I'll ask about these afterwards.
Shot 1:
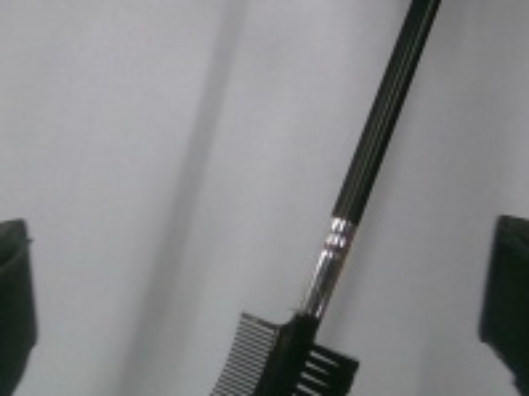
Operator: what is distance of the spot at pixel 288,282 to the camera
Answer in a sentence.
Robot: Along the camera's viewing axis, the spot at pixel 288,282 is 17 centimetres out.
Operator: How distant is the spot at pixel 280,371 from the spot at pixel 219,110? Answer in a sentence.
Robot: The straight-line distance between the spot at pixel 219,110 and the spot at pixel 280,371 is 10 centimetres.
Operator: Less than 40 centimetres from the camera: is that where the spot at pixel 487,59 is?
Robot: yep
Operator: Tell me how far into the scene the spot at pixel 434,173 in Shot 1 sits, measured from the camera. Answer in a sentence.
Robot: Seen from the camera, the spot at pixel 434,173 in Shot 1 lies at a depth of 19 centimetres.
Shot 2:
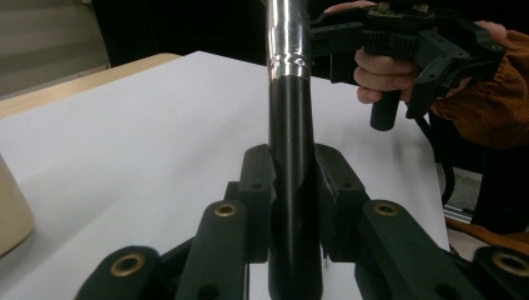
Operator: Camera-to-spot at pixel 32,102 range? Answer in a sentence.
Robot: The distance between the lens and the spot at pixel 32,102 is 41 centimetres.
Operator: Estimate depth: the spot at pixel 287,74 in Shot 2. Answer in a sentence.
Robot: Looking through the camera, the spot at pixel 287,74 in Shot 2 is about 9 centimetres away.
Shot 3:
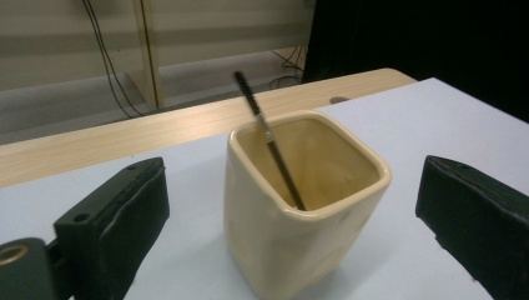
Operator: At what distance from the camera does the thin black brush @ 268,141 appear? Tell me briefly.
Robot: The thin black brush @ 268,141 sits 19 centimetres from the camera.
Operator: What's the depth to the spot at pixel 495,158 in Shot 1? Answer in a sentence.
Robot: The distance from the camera to the spot at pixel 495,158 in Shot 1 is 20 centimetres.
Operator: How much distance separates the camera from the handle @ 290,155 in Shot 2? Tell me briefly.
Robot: The depth of the handle @ 290,155 in Shot 2 is 9 centimetres.
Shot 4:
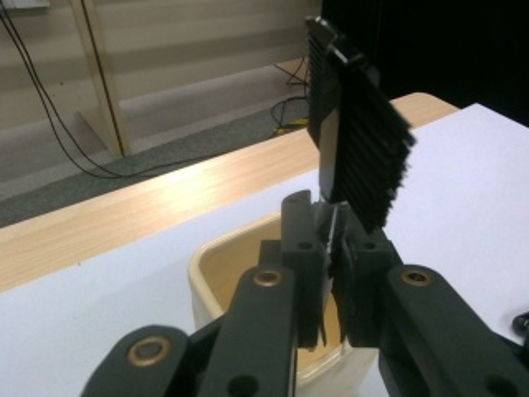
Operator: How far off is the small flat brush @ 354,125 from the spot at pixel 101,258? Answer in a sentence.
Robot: The estimated distance from the small flat brush @ 354,125 to the spot at pixel 101,258 is 28 centimetres.
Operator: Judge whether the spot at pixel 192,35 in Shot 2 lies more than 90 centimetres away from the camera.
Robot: yep
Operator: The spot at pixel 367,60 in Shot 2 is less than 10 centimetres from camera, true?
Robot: nope
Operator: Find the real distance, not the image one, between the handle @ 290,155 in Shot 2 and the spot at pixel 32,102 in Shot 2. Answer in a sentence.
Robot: As the crow flies, the handle @ 290,155 in Shot 2 to the spot at pixel 32,102 in Shot 2 is 49 centimetres.
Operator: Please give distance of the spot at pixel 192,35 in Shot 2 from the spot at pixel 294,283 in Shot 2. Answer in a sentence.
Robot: As the crow flies, the spot at pixel 192,35 in Shot 2 to the spot at pixel 294,283 in Shot 2 is 135 centimetres.
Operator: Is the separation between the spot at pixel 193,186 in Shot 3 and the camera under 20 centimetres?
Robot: nope
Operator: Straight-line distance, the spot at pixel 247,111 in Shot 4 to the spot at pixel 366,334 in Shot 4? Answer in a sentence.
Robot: In the real scene, the spot at pixel 247,111 in Shot 4 and the spot at pixel 366,334 in Shot 4 are separated by 185 centimetres, point to point.
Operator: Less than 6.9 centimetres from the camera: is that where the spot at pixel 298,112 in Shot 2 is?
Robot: nope
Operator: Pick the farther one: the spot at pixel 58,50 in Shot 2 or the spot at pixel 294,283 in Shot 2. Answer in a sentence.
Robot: From the camera's viewpoint, the farther of the spot at pixel 58,50 in Shot 2 and the spot at pixel 294,283 in Shot 2 is the spot at pixel 58,50 in Shot 2.
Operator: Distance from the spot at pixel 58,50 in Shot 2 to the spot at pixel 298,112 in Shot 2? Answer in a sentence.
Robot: The Euclidean distance from the spot at pixel 298,112 in Shot 2 to the spot at pixel 58,50 in Shot 2 measures 176 centimetres.
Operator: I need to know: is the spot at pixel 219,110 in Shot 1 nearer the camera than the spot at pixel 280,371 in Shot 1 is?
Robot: nope
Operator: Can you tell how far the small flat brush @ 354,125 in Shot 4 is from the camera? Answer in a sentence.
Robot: The small flat brush @ 354,125 in Shot 4 has a depth from the camera of 7 centimetres.
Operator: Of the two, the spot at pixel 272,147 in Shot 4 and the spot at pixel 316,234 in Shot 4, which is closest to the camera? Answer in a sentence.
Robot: Of the two, the spot at pixel 272,147 in Shot 4 and the spot at pixel 316,234 in Shot 4, the one nearest the camera is the spot at pixel 316,234 in Shot 4.
